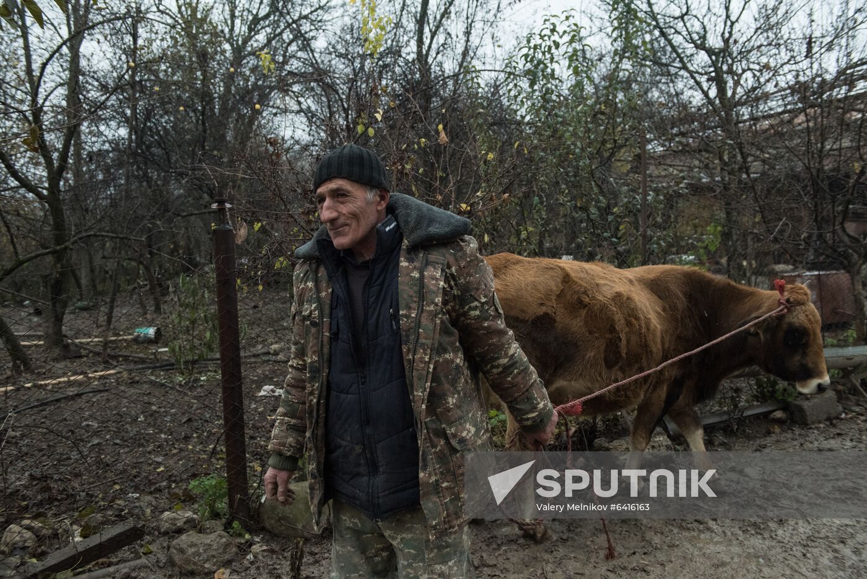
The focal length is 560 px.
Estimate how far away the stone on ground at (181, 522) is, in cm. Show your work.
Endpoints: (158, 524), (199, 519)
Real size ≈ 28.7 cm
Size in the image = √((199 − 158)² + (524 − 519)²) = 41 px
Depth = focal length × real size ÷ size in the image = 560 × 28.7 ÷ 41 = 392.0 cm
